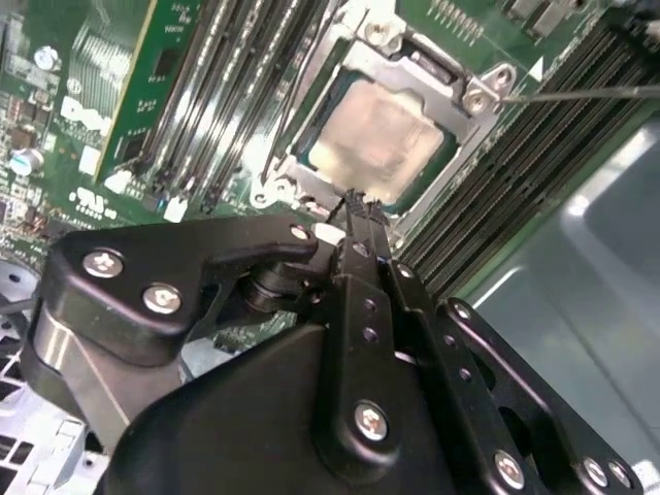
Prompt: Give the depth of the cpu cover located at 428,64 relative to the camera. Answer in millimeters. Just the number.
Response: 149

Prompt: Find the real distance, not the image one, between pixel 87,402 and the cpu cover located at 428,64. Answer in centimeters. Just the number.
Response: 14.5

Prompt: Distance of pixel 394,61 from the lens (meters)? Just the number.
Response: 0.146

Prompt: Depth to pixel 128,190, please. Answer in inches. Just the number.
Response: 7.1

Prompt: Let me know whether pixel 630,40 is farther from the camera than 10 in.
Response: no

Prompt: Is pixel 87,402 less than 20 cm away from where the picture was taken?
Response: yes

